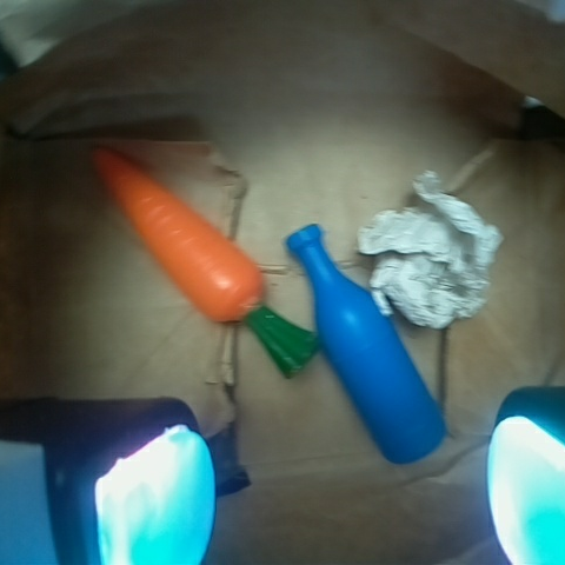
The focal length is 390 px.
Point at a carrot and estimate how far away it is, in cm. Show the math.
Position in the image: (213, 273)
Edge pixels: (152, 253), (192, 210)
Size in the image = √((192 − 152)² + (253 − 210)²) = 59 px
Physical size ≈ 2.4 cm
Depth = focal length × physical size / size in the image = 390 × 2.4 / 59 = 15.9 cm
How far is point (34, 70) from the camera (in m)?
0.120
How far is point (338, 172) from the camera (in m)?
0.184
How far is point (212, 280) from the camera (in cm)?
14.8
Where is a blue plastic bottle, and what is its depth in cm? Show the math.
Position in the image: (360, 341)
Edge pixels: (298, 232), (425, 455)
Size in the image = √((425 − 298)² + (455 − 232)²) = 257 px
Physical size ≈ 10.9 cm
Depth = focal length × physical size / size in the image = 390 × 10.9 / 257 = 16.5 cm
